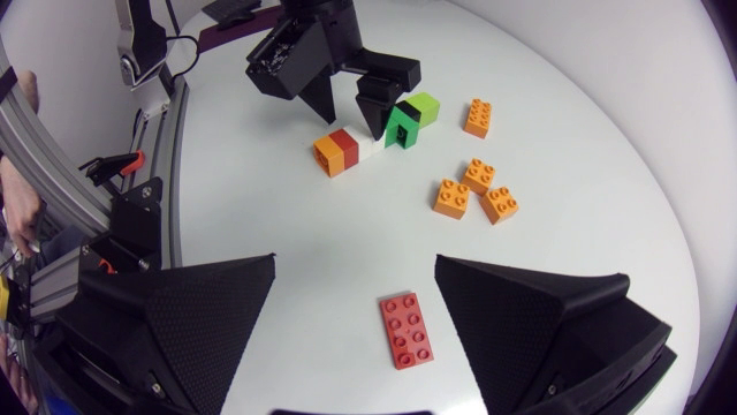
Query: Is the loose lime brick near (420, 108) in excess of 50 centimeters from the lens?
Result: No
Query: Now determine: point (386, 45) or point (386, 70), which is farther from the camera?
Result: point (386, 45)
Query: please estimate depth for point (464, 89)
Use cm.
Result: 39.3
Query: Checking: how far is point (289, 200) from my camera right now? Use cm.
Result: 27.4
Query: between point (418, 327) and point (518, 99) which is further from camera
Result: point (518, 99)
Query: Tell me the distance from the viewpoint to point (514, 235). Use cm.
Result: 24.9
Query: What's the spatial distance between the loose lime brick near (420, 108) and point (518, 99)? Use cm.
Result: 23.7
